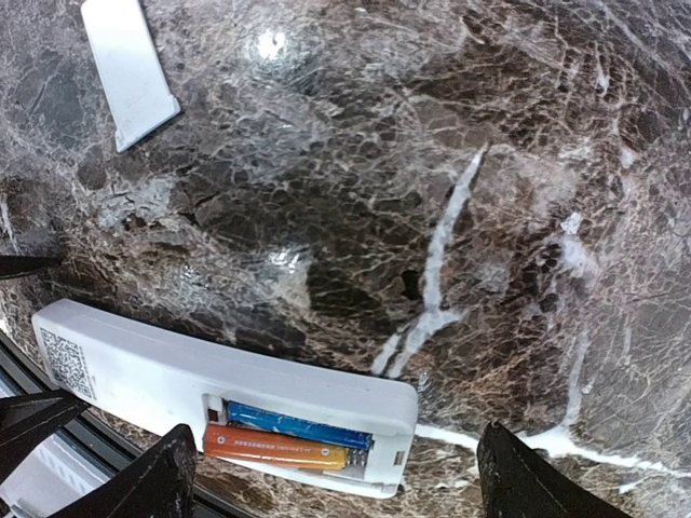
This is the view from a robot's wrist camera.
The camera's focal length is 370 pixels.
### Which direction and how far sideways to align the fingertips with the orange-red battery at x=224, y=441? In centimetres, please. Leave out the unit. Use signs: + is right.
-3.4

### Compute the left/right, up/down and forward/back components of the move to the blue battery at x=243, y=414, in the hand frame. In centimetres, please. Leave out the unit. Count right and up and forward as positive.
(-2.7, +0.5, +0.7)

